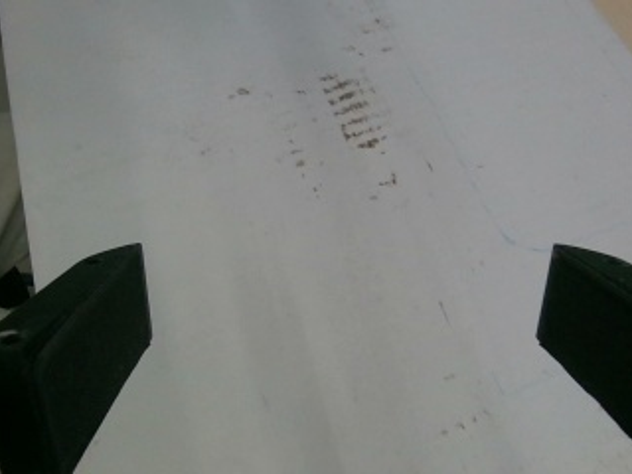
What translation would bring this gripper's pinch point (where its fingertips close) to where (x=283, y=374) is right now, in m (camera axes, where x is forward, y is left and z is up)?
(0.140, 0.025, -0.075)

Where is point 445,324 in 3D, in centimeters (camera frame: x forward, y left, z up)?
(27.4, -8.2, -5.6)

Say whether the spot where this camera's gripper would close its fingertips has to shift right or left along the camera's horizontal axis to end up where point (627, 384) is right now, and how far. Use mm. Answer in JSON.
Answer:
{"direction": "right", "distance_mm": 47}

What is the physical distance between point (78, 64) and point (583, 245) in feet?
1.289

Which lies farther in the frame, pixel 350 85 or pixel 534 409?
pixel 350 85

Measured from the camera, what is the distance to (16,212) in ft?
1.410

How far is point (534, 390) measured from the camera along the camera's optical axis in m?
0.265

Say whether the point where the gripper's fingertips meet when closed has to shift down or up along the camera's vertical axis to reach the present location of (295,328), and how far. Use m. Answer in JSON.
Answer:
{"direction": "down", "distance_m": 0.050}

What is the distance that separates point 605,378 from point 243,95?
296mm

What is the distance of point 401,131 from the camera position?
32.5cm

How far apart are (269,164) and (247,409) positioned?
0.161 meters

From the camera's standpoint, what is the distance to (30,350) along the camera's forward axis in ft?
0.192

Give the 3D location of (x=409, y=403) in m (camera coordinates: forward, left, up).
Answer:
(0.254, -0.055, -0.098)

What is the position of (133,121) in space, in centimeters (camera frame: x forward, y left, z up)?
(30.4, 13.2, 8.3)

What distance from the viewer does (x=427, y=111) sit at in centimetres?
33.5

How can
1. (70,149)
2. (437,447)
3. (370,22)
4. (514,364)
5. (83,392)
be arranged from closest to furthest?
(83,392) → (437,447) → (514,364) → (70,149) → (370,22)

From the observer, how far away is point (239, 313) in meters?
0.263

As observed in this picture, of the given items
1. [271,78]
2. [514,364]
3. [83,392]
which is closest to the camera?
[83,392]

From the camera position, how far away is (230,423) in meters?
0.240

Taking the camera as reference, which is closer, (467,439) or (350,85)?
(467,439)

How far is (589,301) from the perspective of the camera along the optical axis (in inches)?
3.20

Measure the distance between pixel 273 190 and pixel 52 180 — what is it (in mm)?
148

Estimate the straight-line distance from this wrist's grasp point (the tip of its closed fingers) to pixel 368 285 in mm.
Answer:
170

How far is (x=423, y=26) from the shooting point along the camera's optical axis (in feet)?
1.207

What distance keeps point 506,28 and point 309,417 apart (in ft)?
1.176

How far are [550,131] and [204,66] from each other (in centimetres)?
27.5

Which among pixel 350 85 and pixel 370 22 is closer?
pixel 350 85
